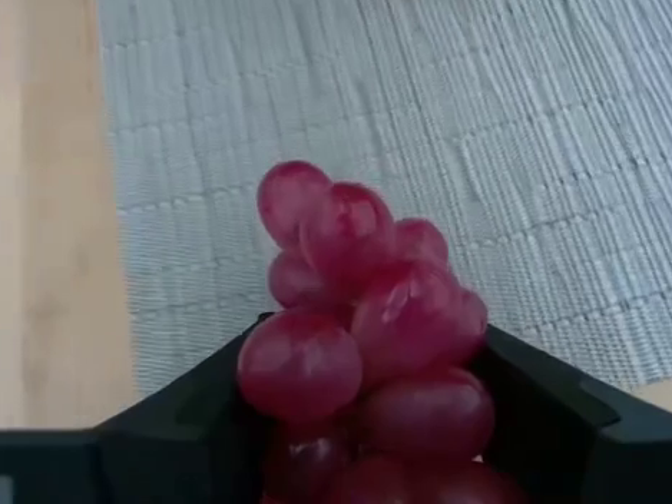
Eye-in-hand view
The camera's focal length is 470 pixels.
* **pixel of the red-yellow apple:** Not found
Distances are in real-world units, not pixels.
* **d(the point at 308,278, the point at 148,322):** 5.3 cm
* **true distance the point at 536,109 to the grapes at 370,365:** 8.9 cm
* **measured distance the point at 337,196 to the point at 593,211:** 7.3 cm
